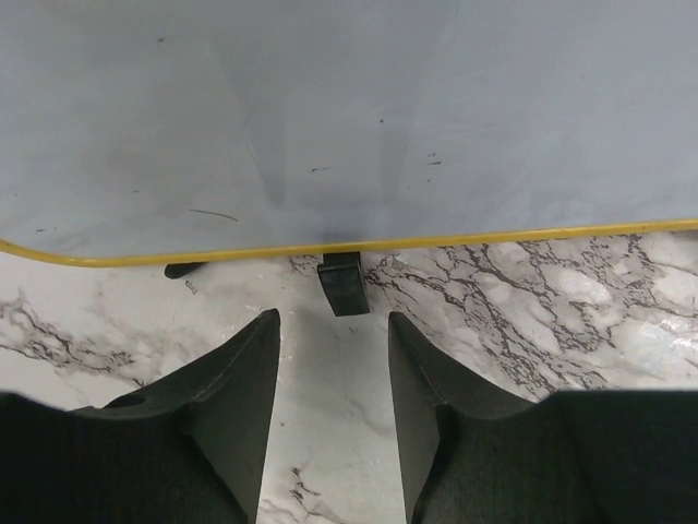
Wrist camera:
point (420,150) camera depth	4 inches
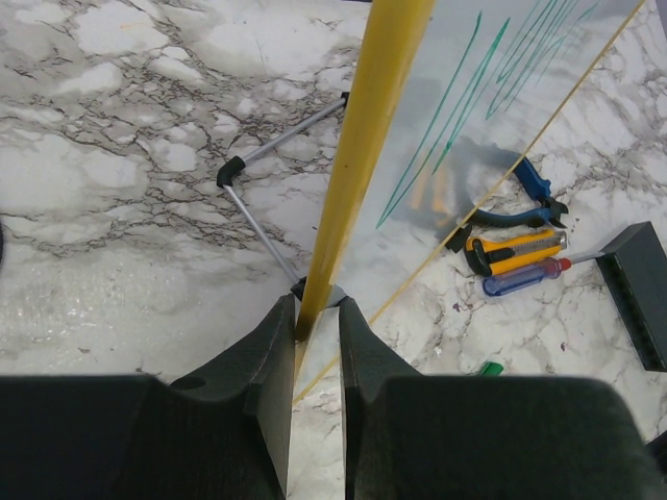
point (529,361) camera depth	16 inches
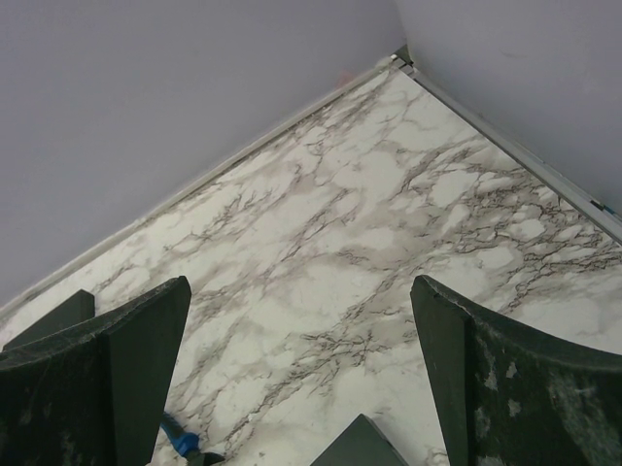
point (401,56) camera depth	25 inches
